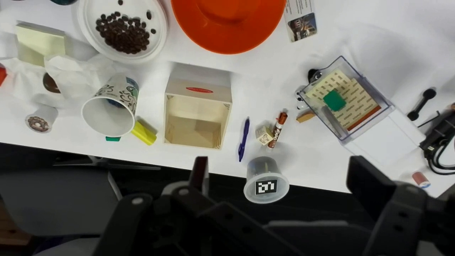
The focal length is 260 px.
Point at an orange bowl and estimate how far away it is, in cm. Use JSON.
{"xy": [228, 25], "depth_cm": 45.9}
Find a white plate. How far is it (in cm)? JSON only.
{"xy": [87, 20], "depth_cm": 45.5}
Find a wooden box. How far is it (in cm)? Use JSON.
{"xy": [198, 98], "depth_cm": 50.3}
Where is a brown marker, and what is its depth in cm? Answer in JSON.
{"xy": [283, 116], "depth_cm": 58.9}
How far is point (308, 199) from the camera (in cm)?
197.7
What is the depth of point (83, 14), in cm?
44.6
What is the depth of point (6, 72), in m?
0.490
